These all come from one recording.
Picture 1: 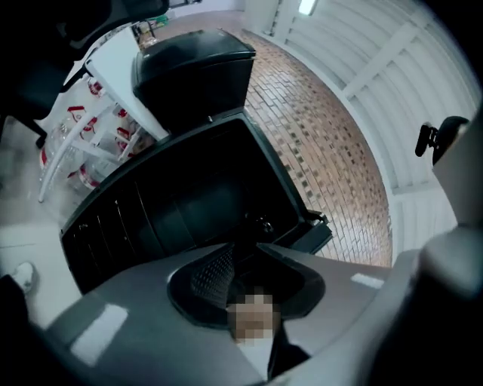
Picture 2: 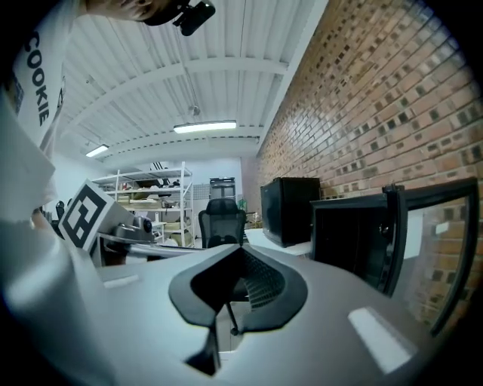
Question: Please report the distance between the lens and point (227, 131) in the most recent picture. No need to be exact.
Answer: Estimated at 2.58 metres.

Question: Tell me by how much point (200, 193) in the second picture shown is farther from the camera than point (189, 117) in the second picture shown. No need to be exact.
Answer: Just about 1.41 metres.

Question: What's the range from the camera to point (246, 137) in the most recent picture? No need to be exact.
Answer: It's 2.91 metres away.

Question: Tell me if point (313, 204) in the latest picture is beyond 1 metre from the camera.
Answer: no

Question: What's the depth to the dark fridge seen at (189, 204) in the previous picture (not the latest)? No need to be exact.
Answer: Looks like 0.51 metres.

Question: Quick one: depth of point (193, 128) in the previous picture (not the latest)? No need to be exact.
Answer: I'd say 0.25 metres.

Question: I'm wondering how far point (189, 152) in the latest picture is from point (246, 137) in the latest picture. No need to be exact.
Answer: Roughly 1.56 metres in a straight line.

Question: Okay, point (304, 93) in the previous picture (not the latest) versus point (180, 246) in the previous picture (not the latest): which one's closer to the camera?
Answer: Should be point (180, 246) in the previous picture (not the latest).

